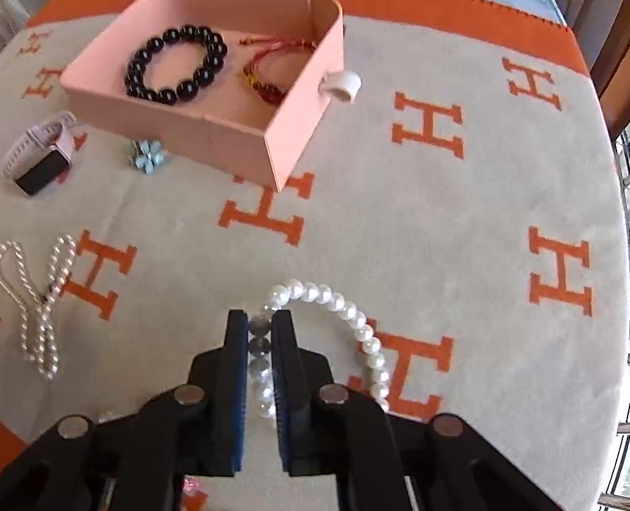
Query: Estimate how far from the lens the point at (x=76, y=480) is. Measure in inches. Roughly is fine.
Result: 2 inches
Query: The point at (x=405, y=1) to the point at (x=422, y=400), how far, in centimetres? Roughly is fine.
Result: 32 centimetres
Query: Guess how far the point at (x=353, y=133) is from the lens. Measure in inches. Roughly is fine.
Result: 9 inches
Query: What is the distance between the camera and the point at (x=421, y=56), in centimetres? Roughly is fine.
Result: 25 centimetres
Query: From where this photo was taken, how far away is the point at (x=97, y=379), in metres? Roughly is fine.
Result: 0.17 metres
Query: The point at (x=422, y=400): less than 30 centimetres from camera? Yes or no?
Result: yes
